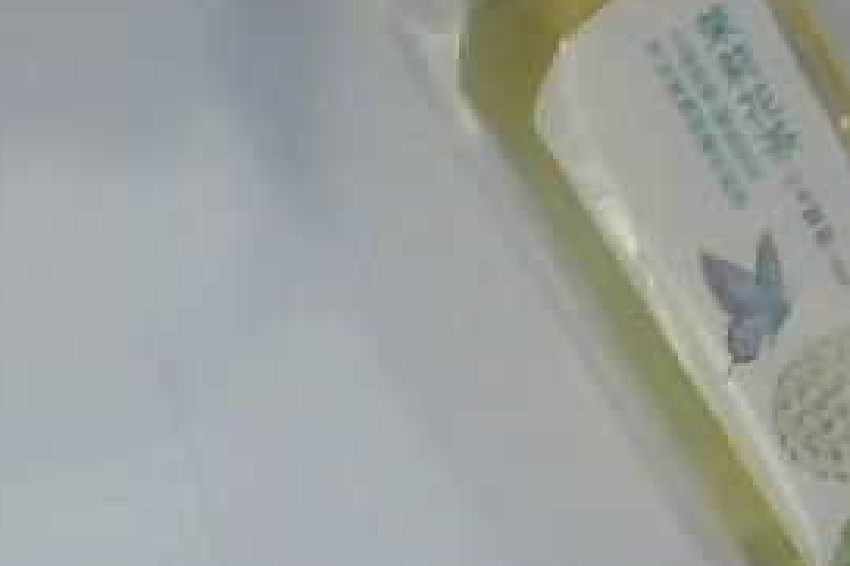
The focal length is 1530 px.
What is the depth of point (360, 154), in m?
0.314
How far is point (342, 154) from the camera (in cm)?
31.3
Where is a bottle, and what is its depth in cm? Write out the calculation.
Position in the image: (732, 207)
Opposite edges: (536, 206), (823, 40)
Span in the image = sqrt((823 - 536)**2 + (206 - 40)**2) = 332 px
Actual span ~ 5.6 cm
Depth = focal length * actual span / span in the image = 1530 * 5.6 / 332 = 25.8 cm
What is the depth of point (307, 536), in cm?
32.3
